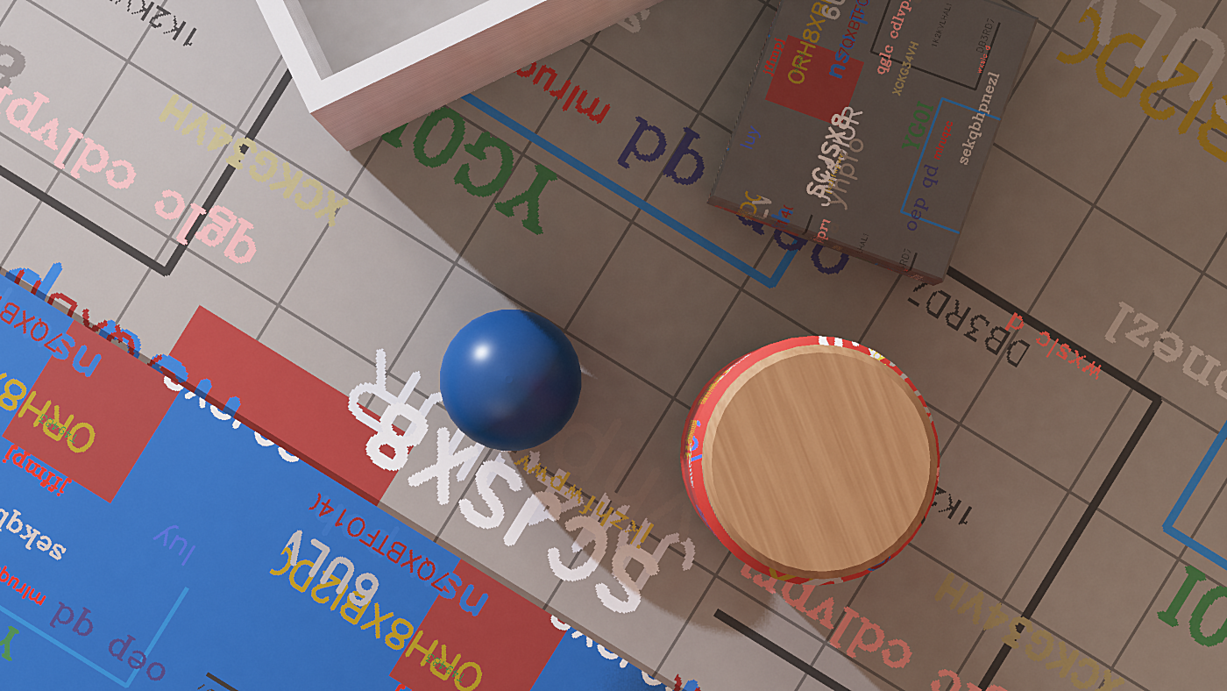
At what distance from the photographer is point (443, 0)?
3.046ft

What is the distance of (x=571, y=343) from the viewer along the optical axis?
3.053ft

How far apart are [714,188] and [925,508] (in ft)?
0.470

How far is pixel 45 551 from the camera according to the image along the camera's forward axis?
155.5cm

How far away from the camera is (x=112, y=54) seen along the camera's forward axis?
3.056ft

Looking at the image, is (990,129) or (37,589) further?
(37,589)

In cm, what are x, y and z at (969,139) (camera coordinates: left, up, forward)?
(-9.9, 5.7, 90.3)

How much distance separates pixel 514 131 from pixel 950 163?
126 millimetres

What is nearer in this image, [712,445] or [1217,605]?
[712,445]

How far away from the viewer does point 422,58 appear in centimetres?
81.1

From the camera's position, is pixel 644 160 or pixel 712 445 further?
pixel 644 160

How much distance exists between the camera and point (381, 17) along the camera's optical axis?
92.8 cm

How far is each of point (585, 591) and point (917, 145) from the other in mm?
158

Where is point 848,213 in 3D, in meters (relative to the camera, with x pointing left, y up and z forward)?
(-0.065, 0.037, 0.902)

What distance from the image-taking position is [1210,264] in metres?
0.932

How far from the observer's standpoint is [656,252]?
3.055ft

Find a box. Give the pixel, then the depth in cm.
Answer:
[874,124], 90.3 cm

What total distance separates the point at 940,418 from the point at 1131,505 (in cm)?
6.0

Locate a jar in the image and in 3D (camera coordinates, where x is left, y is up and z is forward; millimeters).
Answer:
(811, 459), at (-48, -28, 796)
